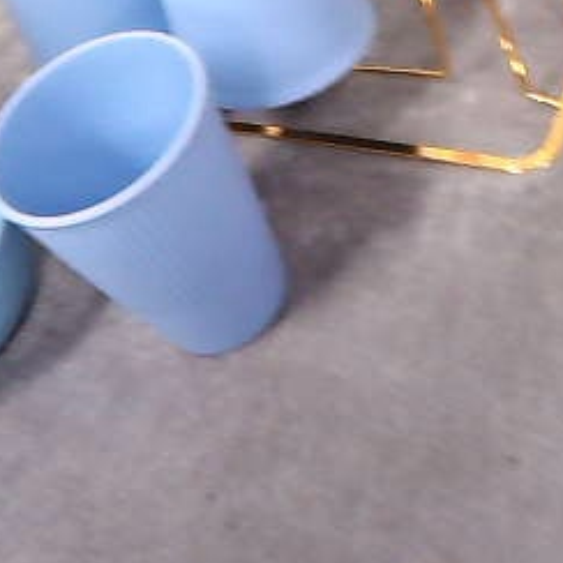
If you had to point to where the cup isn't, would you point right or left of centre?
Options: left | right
right
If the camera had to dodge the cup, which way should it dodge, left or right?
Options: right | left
right
